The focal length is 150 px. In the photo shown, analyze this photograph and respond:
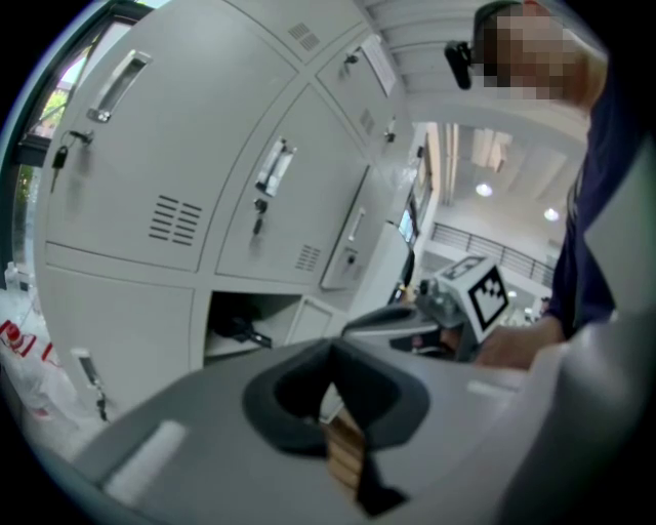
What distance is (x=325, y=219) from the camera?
0.387 meters

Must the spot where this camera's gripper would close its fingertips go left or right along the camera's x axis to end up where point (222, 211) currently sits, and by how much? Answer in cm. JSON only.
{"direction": "left", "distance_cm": 17.5}

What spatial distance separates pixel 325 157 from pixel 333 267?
0.293 m

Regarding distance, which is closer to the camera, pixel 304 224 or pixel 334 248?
pixel 304 224

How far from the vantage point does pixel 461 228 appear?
4612mm

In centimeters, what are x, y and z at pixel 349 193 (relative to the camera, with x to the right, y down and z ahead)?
(5.5, -19.7, 41.8)

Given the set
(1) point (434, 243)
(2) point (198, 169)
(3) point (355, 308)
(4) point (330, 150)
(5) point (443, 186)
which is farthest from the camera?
(1) point (434, 243)

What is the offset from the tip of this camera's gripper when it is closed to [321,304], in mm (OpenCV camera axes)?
(-31, 62, 307)

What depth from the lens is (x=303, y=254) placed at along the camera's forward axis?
373 mm

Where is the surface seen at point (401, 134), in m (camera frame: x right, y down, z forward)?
(0.314, -0.560, 0.528)

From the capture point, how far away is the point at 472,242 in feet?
14.376

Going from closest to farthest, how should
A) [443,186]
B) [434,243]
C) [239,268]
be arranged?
1. [239,268]
2. [443,186]
3. [434,243]

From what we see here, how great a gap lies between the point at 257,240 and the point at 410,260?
100.34 inches

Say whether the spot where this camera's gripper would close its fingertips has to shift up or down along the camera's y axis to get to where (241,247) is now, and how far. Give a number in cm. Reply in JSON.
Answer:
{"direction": "up", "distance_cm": 7.9}

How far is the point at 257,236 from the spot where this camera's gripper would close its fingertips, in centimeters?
23.5

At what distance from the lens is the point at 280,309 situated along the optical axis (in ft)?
1.654

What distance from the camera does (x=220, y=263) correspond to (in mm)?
232

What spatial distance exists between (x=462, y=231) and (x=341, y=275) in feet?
21.106

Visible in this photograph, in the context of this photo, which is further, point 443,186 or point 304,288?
point 443,186

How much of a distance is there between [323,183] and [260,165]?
0.154 metres

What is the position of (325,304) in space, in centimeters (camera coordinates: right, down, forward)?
(-1.2, 11.7, 41.9)

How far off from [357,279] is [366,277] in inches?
3.42

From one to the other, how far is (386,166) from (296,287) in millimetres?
549

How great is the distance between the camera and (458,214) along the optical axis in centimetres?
470.0

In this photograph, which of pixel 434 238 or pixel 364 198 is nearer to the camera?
pixel 364 198

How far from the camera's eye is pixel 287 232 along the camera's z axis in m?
0.316

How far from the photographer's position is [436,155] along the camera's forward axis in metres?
3.192
